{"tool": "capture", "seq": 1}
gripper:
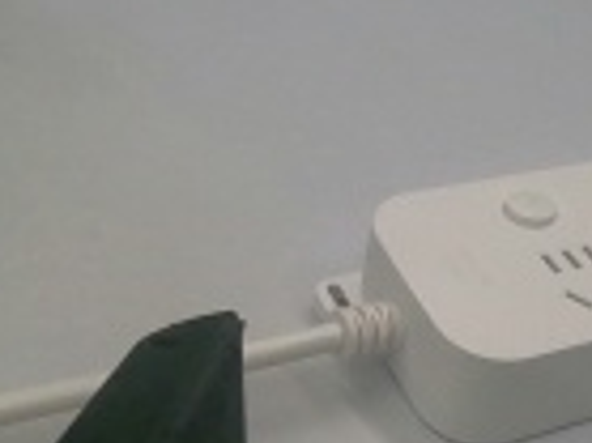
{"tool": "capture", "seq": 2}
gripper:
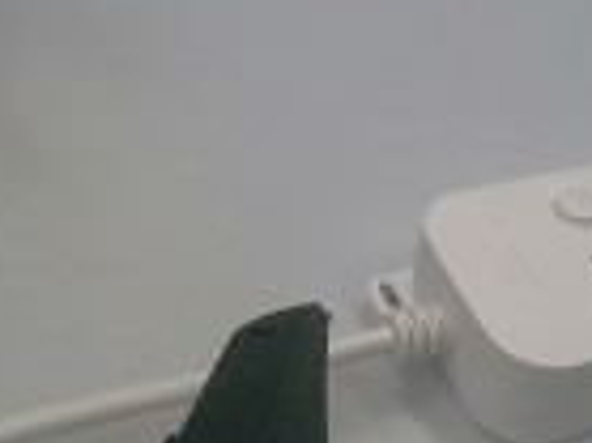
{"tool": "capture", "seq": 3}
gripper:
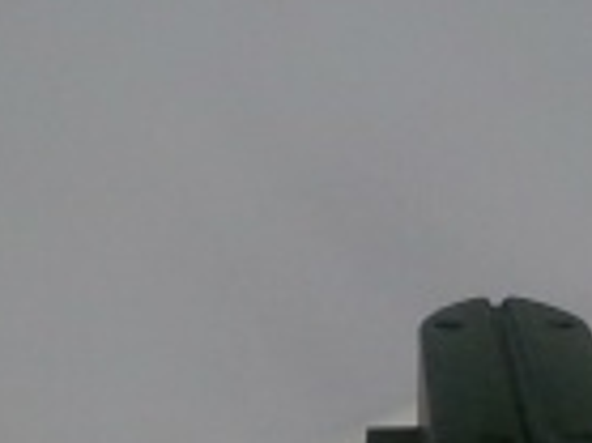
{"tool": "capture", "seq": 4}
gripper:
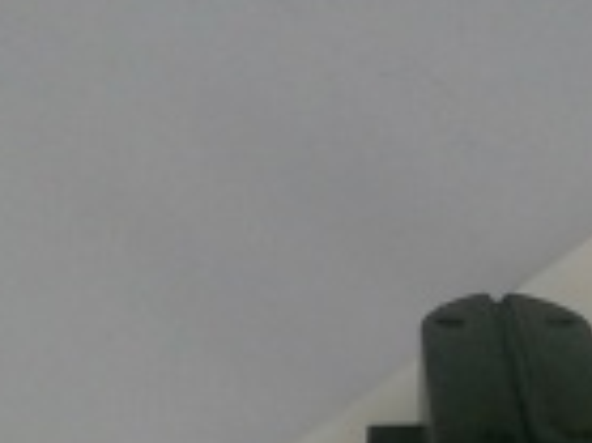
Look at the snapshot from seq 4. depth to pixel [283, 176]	16.7 cm.
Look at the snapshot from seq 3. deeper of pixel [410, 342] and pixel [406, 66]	Pixel [406, 66].
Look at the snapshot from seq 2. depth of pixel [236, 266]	27.2 cm.
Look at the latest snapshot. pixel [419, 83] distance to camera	17.8 cm.
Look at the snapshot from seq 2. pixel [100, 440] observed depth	22.4 cm.
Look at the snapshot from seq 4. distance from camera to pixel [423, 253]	15.5 cm.
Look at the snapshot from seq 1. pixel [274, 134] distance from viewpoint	32.5 cm.
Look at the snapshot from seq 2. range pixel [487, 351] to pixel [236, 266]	9.0 cm.
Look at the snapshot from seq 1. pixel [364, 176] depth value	30.8 cm.
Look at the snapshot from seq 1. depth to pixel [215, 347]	9.4 cm.
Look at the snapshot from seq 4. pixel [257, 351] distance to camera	14.7 cm.
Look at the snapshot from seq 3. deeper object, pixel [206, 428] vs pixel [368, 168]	Pixel [368, 168].
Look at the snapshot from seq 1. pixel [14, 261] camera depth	26.6 cm.
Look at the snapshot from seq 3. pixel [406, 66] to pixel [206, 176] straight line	5.3 cm.
